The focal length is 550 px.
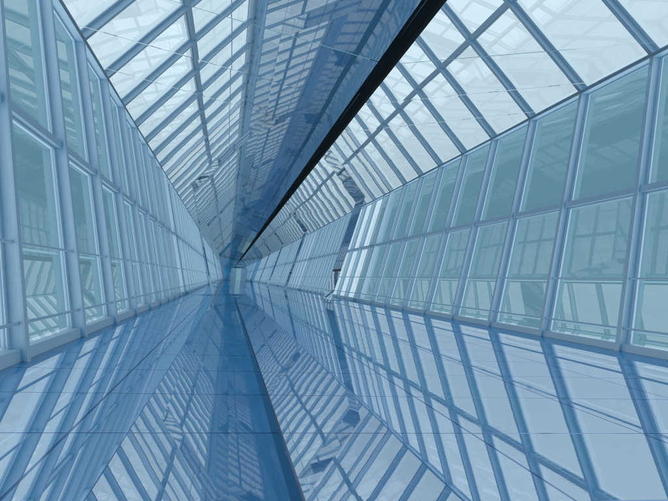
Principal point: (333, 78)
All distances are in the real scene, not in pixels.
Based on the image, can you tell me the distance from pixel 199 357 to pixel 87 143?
497cm

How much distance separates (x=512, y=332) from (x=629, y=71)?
509cm

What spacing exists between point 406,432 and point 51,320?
19.7 meters

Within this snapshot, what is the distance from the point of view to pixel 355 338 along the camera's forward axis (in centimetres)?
752

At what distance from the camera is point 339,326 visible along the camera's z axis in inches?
373

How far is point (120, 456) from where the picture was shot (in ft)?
7.57

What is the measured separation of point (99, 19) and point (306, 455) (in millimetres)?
7481

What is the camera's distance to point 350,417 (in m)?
3.14

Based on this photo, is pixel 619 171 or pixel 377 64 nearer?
pixel 377 64

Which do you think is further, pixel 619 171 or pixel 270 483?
pixel 619 171

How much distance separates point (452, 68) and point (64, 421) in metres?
6.47

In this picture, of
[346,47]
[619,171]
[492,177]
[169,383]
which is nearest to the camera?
[169,383]

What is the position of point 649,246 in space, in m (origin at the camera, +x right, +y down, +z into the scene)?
(22.43, 11.98, 39.27)

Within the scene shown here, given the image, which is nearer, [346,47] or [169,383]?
[169,383]

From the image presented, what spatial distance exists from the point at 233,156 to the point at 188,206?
327 inches

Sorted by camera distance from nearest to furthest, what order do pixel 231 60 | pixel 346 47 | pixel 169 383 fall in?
pixel 169 383 → pixel 346 47 → pixel 231 60

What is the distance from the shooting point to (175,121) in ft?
44.3

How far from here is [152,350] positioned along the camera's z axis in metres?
5.52

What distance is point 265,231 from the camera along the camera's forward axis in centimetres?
3591

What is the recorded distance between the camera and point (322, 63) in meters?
8.04

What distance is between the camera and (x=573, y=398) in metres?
3.99

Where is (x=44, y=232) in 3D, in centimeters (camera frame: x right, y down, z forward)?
(-1096, 583, 2087)

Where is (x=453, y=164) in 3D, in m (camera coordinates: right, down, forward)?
(8.21, 5.92, 37.89)
